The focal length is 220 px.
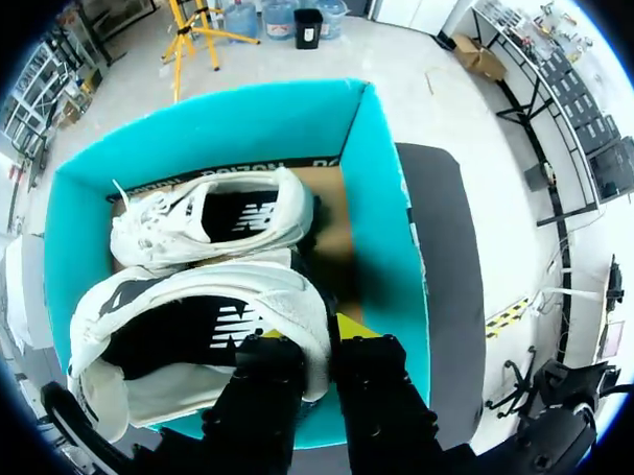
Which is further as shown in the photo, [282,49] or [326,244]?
[282,49]

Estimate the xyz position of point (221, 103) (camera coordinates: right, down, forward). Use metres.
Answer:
(-0.083, -0.116, 0.154)

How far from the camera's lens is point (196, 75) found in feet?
3.92

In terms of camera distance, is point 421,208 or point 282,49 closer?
point 421,208

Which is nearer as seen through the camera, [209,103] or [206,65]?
[209,103]

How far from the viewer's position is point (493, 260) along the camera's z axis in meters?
1.15

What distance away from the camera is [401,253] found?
6.08 inches

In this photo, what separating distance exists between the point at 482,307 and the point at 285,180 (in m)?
0.38

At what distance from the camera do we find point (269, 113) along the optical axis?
0.18 metres

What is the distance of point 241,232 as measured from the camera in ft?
0.76

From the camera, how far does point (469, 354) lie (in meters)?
0.28

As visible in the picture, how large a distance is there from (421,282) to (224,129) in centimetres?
21.9

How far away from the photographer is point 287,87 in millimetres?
152

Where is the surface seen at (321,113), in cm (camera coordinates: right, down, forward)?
(0.3, -12.0, 19.0)

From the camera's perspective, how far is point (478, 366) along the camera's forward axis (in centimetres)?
27.8

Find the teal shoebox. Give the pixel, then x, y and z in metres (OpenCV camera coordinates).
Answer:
(383, 231), at (0.056, -0.005, 0.181)

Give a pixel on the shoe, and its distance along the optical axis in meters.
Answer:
(228,282), 0.104 meters

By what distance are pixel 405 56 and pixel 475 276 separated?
2.12 metres

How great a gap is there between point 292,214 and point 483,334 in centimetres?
39.0
